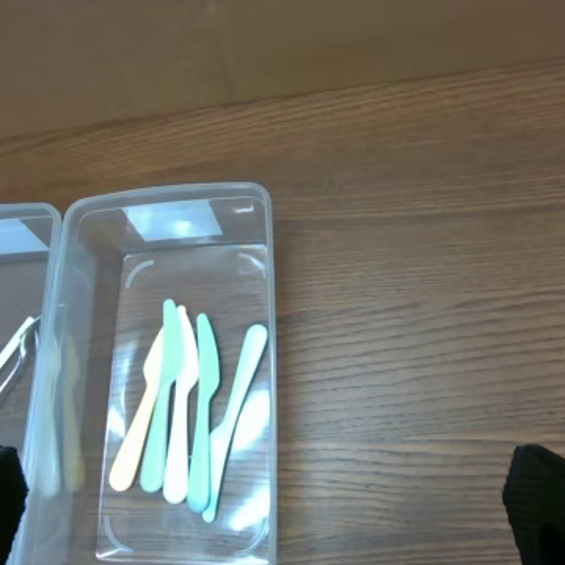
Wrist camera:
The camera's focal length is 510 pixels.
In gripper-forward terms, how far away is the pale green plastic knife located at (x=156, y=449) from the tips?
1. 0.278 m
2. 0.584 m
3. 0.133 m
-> 1
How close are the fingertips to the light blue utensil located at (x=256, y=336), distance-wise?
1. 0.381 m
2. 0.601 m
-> 1
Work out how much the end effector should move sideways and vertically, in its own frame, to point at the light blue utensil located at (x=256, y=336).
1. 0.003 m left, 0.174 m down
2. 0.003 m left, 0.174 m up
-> 1
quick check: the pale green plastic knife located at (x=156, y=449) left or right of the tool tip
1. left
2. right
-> 1
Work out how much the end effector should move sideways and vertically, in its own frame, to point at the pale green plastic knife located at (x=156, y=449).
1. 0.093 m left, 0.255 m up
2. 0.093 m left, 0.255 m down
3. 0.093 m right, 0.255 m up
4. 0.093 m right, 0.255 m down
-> 2
